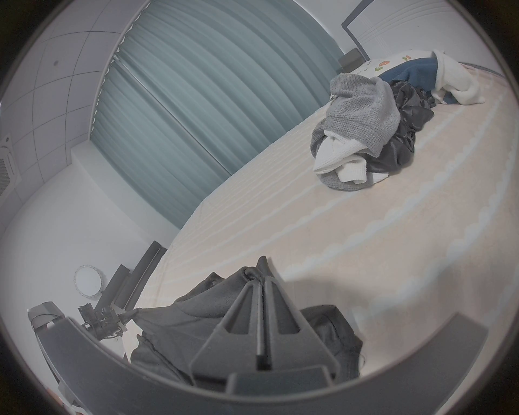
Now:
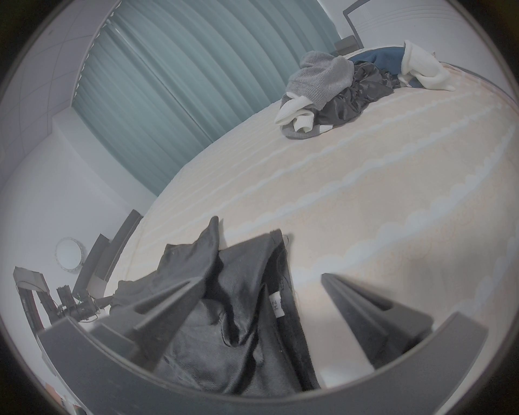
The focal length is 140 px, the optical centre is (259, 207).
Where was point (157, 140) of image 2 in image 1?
[176, 174]
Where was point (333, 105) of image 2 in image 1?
[390, 148]
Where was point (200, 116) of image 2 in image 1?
[216, 149]
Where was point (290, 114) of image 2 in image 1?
[336, 162]
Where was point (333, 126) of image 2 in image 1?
[388, 174]
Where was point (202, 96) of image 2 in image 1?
[217, 130]
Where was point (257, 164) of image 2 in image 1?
[297, 227]
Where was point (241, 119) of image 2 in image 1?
[258, 150]
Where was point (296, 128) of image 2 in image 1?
[343, 179]
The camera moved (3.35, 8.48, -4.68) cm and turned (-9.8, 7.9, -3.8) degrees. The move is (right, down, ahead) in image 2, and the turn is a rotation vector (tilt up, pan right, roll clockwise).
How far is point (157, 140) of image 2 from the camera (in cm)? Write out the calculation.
Same point in image 1: (176, 174)
Lens distortion: too large to triangulate
Depth by eye ~ 148.8 cm
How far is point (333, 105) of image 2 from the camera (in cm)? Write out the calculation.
Same point in image 1: (390, 148)
Lens distortion: too large to triangulate
Depth by eye ~ 18.9 cm
